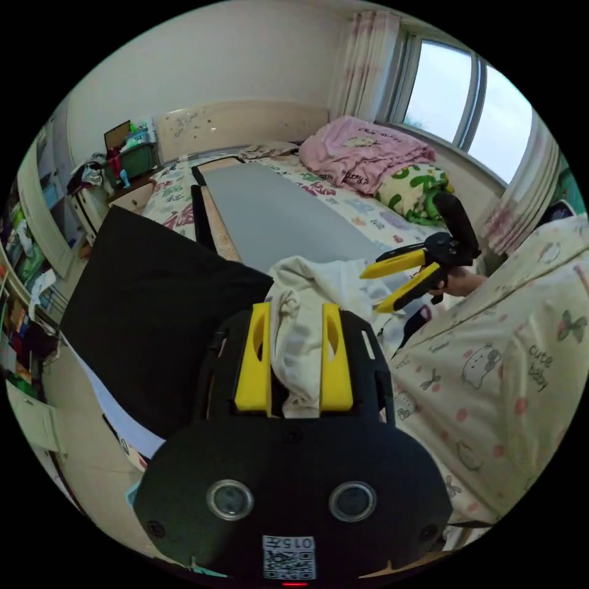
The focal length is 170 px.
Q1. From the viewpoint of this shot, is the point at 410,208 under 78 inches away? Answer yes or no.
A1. Yes.

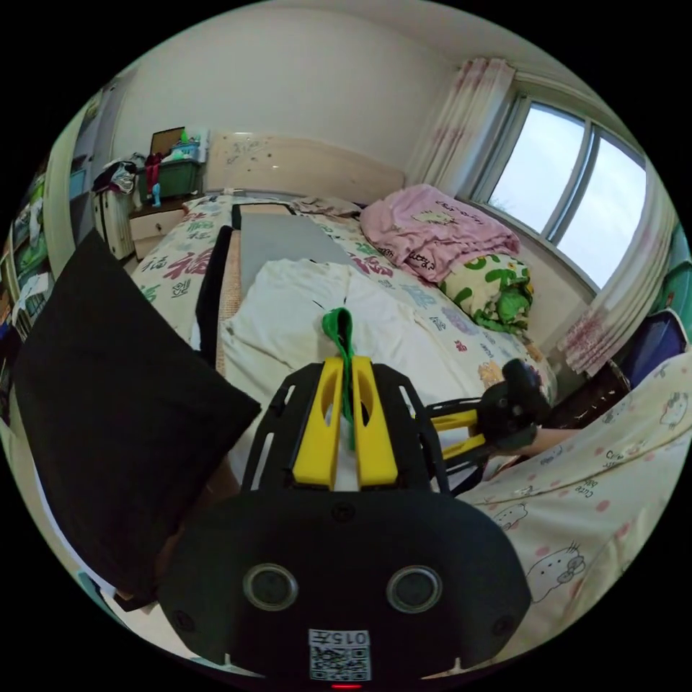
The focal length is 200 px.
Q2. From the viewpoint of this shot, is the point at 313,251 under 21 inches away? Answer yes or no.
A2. No.

